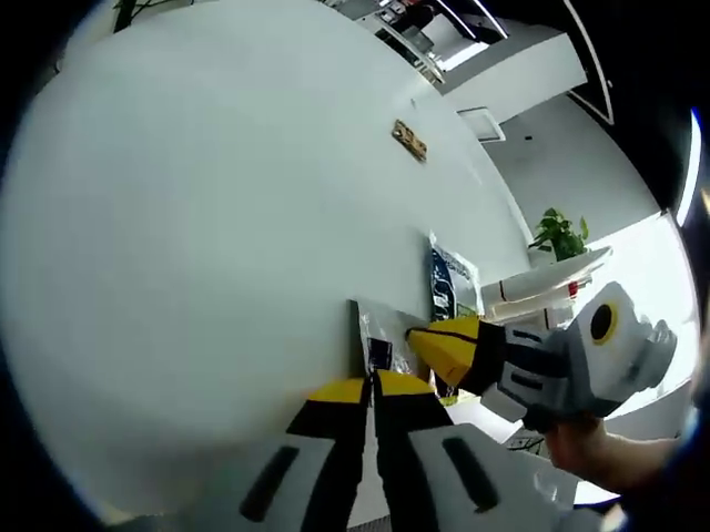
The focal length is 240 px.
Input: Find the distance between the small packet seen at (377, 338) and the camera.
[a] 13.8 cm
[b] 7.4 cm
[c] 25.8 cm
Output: a
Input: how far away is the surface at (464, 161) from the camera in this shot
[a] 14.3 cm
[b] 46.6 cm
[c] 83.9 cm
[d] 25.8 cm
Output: b
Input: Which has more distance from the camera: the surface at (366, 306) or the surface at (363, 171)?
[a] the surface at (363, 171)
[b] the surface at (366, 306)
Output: a
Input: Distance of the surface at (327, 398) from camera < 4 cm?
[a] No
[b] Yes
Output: a
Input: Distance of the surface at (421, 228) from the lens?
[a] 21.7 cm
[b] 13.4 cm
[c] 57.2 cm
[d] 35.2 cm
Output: a
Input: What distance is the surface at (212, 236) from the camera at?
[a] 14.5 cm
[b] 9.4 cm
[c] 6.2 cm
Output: b
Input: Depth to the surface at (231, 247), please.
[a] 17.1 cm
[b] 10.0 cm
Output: b
